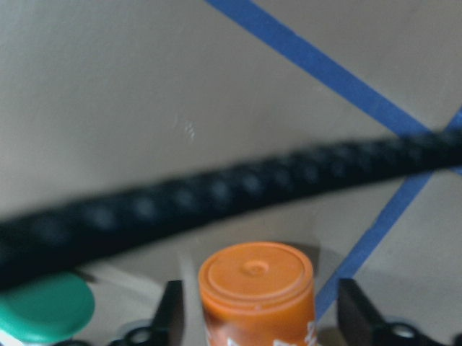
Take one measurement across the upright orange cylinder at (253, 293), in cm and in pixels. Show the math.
True span ≈ 4.6 cm
Opposite edges: (199, 293), (314, 293)
Span in the image = 314 - 199 = 115 px
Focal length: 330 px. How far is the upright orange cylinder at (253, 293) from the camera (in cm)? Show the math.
Depth = focal length × true span / span in the image = 330 × 4.6 / 115 = 13.2 cm
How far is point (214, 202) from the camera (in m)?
0.15
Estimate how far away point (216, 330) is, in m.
0.13
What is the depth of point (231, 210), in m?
0.16
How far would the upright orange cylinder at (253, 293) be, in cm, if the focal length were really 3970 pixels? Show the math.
Depth = focal length × true span / span in the image = 3970 × 4.6 / 115 = 158.8 cm
